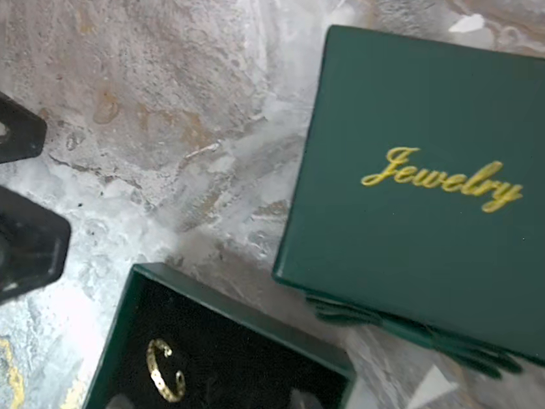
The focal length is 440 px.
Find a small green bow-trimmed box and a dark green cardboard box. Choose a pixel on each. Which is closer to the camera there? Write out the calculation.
Small green bow-trimmed box: pixel (431, 239), depth ≈ 13.3 cm
Dark green cardboard box: pixel (244, 355), depth ≈ 15.8 cm
Depths: 13.3 < 15.8
Answer: small green bow-trimmed box
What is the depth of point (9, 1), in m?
0.220
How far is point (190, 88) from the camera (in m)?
0.194
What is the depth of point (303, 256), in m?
0.140
